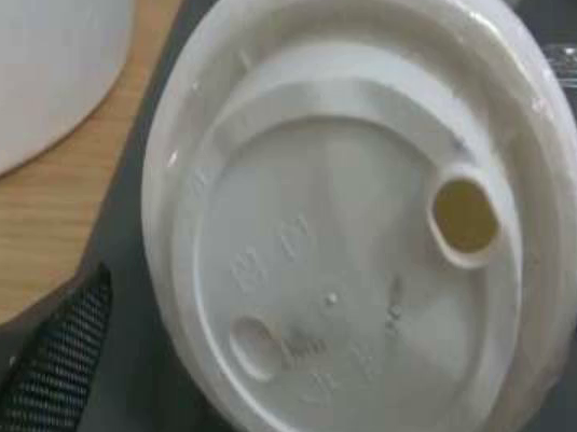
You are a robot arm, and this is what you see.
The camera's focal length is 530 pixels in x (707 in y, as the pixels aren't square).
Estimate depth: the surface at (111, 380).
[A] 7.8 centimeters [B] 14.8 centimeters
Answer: B
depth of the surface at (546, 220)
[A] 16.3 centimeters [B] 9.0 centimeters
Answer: B
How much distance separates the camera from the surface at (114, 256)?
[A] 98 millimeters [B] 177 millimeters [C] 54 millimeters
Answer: B
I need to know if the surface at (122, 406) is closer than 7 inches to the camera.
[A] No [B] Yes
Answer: B
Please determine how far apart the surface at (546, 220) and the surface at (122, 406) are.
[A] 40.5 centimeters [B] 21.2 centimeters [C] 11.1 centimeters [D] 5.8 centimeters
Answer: C
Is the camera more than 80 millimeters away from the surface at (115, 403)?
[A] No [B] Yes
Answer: B
